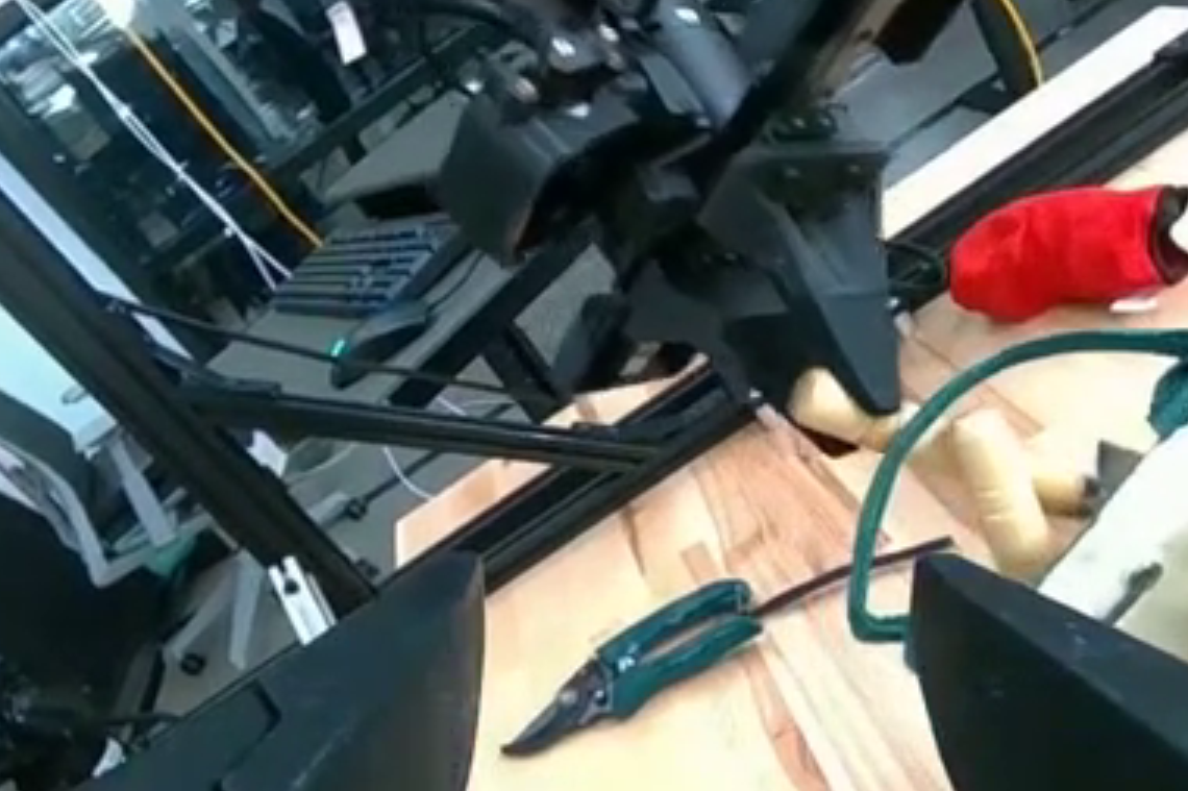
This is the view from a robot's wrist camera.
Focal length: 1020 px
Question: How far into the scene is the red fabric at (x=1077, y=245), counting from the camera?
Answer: 55.7cm.

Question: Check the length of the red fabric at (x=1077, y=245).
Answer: 11.9cm.

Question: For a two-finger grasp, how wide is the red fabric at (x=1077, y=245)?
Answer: 6.2cm.

